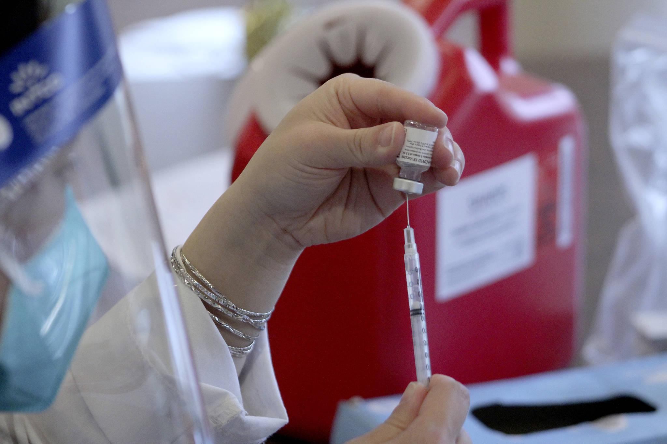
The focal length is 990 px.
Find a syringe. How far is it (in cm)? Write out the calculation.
Pixel: (416, 306)
Opposite edges: (405, 195), (424, 384)
Size in pixels = √((424 − 405)² + (384 − 195)²) = 190 px
Physical size ≈ 10.5 cm
Distance = focal length × physical size / size in pixels = 990 × 10.5 / 190 = 54.7 cm
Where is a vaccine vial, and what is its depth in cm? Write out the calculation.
Pixel: (415, 156)
Opposite edges: (406, 193), (422, 123)
Size in pixels = √((422 − 406)² + (193 − 123)²) = 72 px
Physical size ≈ 3.6 cm
Distance = focal length × physical size / size in pixels = 990 × 3.6 / 72 = 49.5 cm
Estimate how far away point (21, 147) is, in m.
0.38
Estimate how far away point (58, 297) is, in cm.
40.0
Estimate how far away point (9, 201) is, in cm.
38.0
